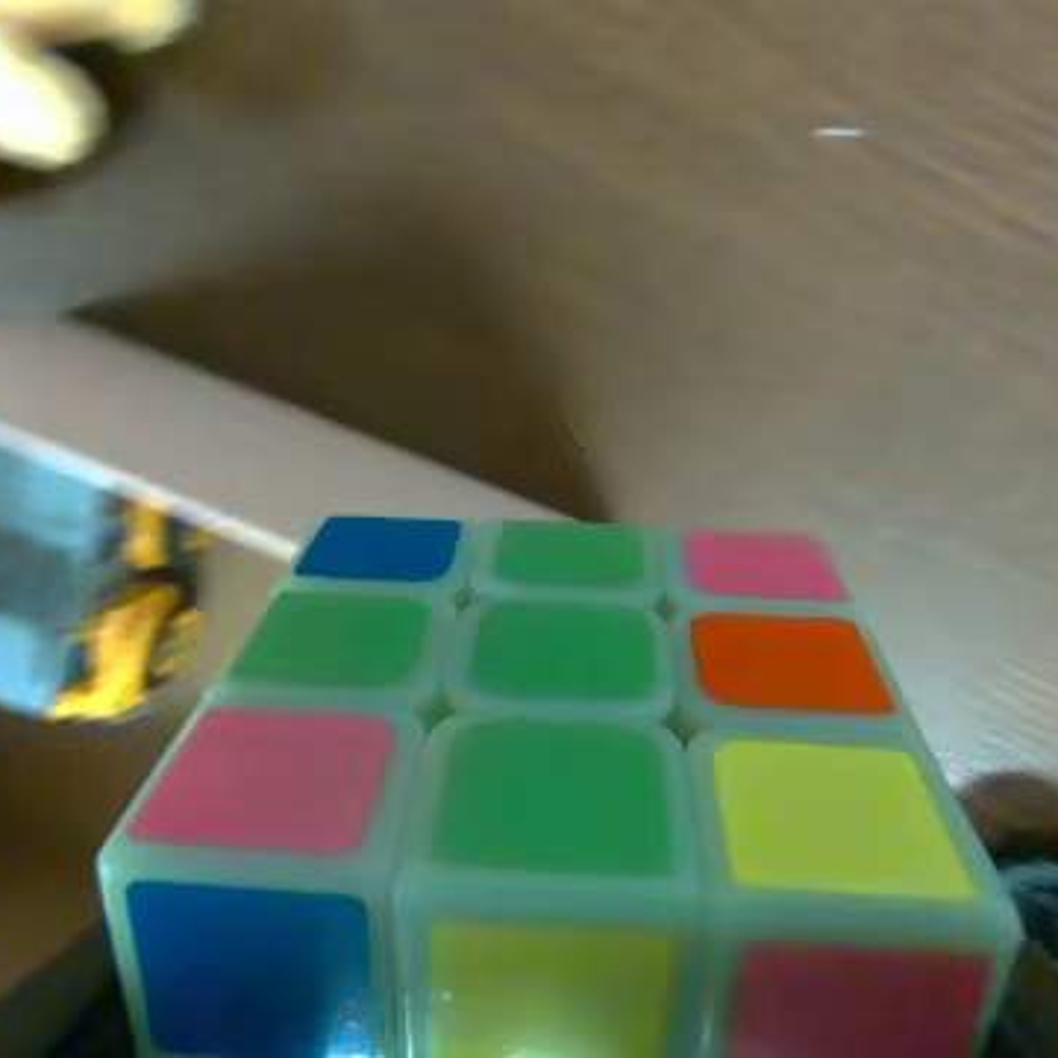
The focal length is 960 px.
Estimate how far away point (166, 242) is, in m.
0.281
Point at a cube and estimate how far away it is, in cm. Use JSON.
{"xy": [204, 886], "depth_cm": 6.4}
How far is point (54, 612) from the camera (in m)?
0.231
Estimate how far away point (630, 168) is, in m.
0.261
